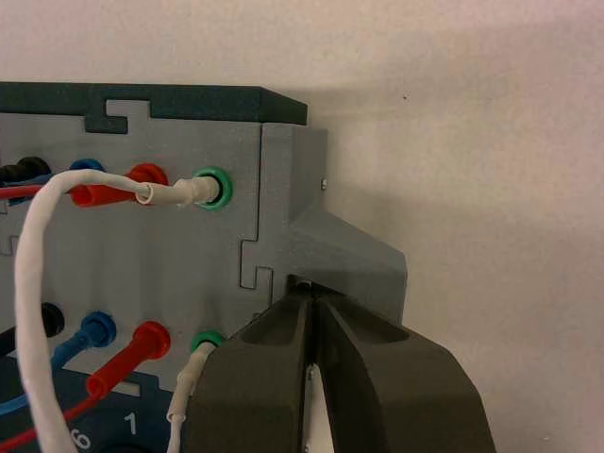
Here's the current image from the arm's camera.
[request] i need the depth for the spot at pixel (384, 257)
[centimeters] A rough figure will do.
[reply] Around 11 centimeters.
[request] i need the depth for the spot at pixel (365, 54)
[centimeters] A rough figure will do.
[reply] Around 13 centimeters.
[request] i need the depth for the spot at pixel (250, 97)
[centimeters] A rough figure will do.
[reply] Around 11 centimeters.
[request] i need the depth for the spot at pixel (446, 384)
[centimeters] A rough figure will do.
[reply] Around 7 centimeters.
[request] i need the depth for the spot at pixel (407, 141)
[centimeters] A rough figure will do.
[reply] Around 13 centimeters.
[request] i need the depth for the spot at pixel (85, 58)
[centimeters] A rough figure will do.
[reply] Around 15 centimeters.
